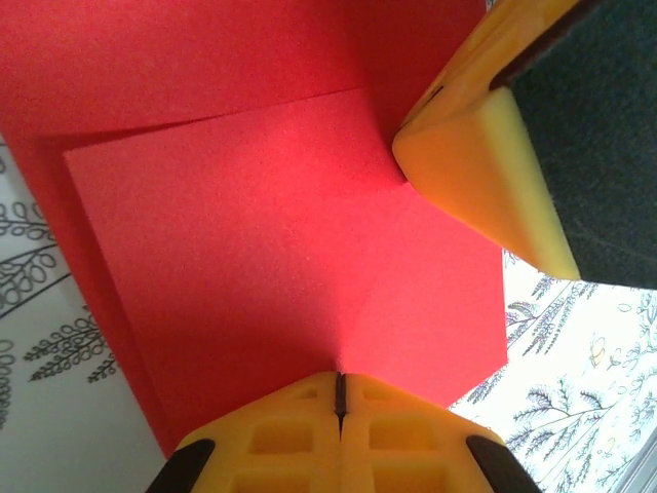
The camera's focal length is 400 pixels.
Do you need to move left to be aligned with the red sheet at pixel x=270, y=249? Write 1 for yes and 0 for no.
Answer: 1
